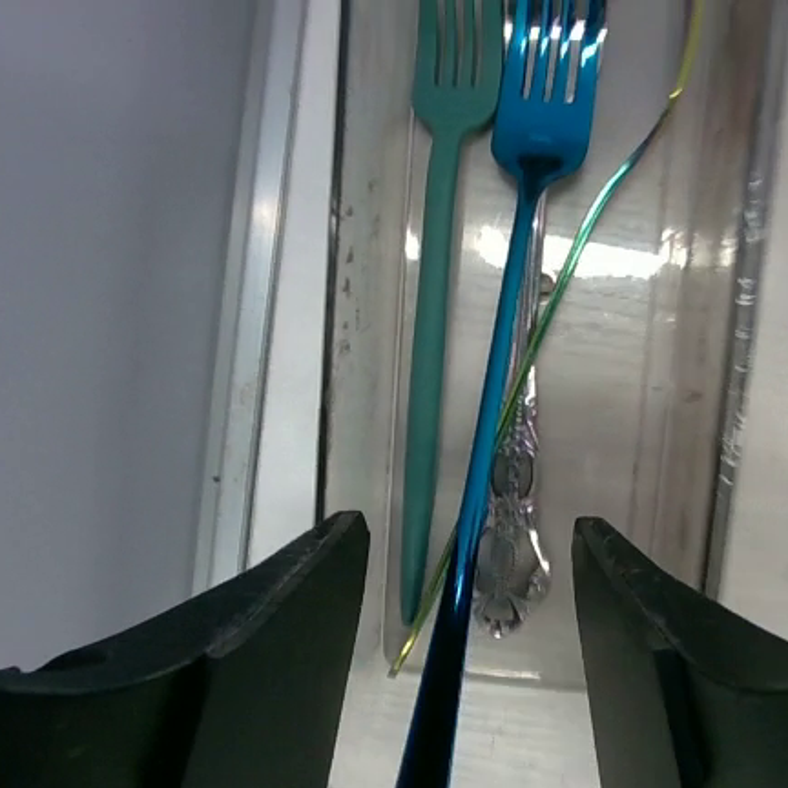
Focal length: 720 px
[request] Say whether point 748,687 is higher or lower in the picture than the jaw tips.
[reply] Point 748,687 is lower in the picture.
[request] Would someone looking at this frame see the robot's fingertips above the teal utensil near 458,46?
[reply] No.
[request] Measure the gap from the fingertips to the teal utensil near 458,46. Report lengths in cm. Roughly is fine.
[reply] Around 12 centimeters to the teal utensil near 458,46.
